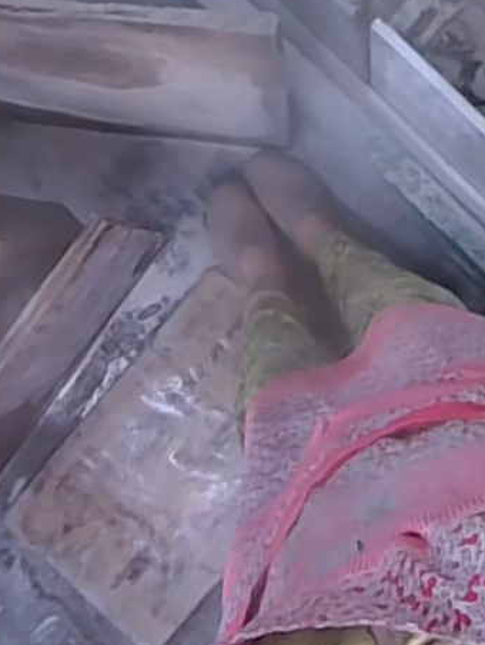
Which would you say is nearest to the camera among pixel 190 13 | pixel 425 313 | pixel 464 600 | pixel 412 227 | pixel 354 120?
pixel 464 600

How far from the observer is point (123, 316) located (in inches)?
50.23

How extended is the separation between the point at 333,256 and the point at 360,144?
14.9 centimetres

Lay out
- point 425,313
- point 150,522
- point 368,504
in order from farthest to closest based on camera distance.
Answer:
point 150,522 → point 425,313 → point 368,504

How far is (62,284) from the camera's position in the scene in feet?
2.85

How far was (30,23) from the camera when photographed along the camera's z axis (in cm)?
66.2

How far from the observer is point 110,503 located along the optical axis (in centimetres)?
128.6

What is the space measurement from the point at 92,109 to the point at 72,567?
0.70 m

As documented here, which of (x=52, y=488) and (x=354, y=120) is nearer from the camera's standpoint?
(x=354, y=120)

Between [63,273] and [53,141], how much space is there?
0.48 m

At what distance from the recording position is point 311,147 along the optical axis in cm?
119.8

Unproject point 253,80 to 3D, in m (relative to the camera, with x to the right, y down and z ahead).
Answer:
(0.011, -0.239, 0.795)

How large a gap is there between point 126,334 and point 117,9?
2.314 ft

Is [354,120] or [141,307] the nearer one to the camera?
[354,120]

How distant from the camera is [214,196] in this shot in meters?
1.21

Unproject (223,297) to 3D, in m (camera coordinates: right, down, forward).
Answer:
(-0.029, -0.039, 1.245)

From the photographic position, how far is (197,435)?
4.178 feet

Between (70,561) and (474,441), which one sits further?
(70,561)

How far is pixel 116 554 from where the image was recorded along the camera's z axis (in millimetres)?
1288

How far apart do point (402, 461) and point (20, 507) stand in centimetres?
94.4

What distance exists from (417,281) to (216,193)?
0.38 metres

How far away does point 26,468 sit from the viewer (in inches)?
51.16

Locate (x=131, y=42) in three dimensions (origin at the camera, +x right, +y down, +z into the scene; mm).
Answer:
(-95, -240, 687)
